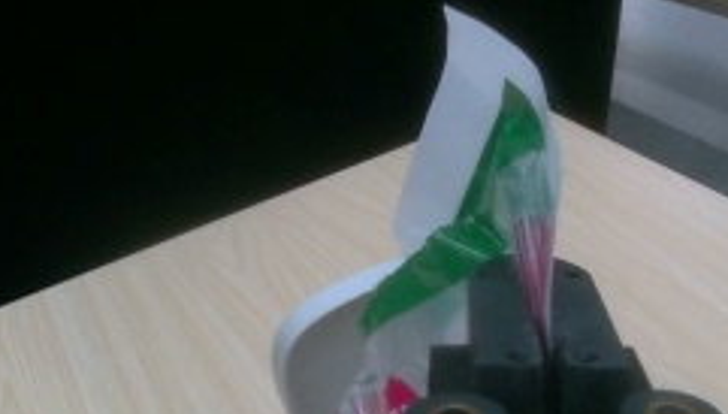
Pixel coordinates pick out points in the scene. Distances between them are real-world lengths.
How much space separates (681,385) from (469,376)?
0.35 metres

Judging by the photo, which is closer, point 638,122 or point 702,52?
point 638,122

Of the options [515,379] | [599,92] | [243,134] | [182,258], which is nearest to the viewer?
[515,379]

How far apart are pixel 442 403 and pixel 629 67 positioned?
7.617ft

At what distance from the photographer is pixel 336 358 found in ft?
0.72

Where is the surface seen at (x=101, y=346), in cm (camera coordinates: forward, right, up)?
(47.8, -17.9, -9.7)

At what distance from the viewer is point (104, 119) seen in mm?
915

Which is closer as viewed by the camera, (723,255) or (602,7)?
(723,255)

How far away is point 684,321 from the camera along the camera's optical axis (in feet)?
1.33

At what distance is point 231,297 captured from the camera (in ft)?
1.63

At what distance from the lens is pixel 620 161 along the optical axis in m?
0.58

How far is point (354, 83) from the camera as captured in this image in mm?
1092

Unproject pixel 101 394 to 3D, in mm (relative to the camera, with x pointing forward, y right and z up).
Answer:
(439, -166, -121)

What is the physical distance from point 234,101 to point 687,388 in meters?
0.78

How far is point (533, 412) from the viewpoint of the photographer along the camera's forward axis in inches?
2.92

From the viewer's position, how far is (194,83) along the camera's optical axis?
37.55 inches

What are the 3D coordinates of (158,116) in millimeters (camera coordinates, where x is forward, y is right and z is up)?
(947, -271, 120)

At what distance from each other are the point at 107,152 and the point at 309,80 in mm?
304

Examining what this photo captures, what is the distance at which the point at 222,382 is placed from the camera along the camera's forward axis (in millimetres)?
429

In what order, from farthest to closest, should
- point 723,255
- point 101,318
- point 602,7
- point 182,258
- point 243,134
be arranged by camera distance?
point 602,7 > point 243,134 > point 182,258 > point 101,318 > point 723,255

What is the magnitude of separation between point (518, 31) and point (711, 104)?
966 mm

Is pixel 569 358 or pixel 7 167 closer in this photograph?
pixel 569 358

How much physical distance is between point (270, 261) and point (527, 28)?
3.092ft
